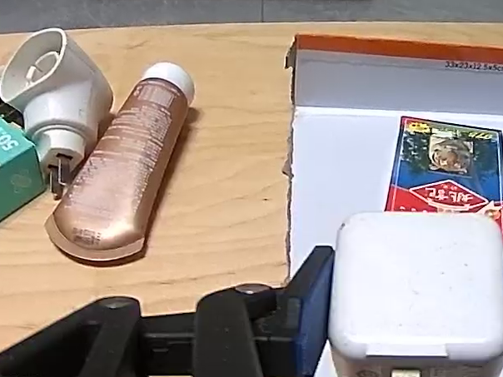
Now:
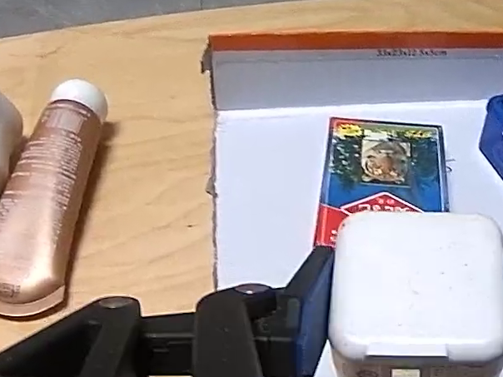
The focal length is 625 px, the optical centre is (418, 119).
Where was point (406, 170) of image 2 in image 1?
[469, 163]
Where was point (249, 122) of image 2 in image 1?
[323, 117]
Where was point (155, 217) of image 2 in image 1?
[233, 190]
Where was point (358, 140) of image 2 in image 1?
[426, 136]
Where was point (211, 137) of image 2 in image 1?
[288, 128]
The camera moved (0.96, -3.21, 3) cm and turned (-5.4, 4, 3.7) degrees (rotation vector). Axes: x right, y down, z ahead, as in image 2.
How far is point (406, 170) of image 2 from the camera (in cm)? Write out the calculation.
Match in image 1: (469, 163)
Lens distortion: small
With the camera's turn undone = (469, 163) rotated by (5.4, -4, -3.7) degrees = (426, 102)
Disparity in y = 102 - 170 = -68 px
Pixels from centre = 102 - 119 = -17 px
Depth = (focal length · move down - pixels from centre · move ahead) / disparity = (625 · (-3.21) - (-17) · 3) / (-68) = (-2006.25 - (-51)) / (-68) = -1955.25 / (-68) = 28.8 cm
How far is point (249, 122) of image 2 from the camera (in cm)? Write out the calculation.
Match in image 1: (323, 117)
Lens distortion: small
With the camera's turn undone = (323, 117) rotated by (5.4, -4, -3.7) degrees = (275, 65)
Disparity in y = 65 - 122 = -57 px
Pixels from centre = 65 - 119 = -54 px
Depth = (focal length · move down - pixels from centre · move ahead) / disparity = (625 · (-3.21) - (-54) · 3) / (-57) = (-2006.25 - (-162)) / (-57) = -1844.25 / (-57) = 32.4 cm
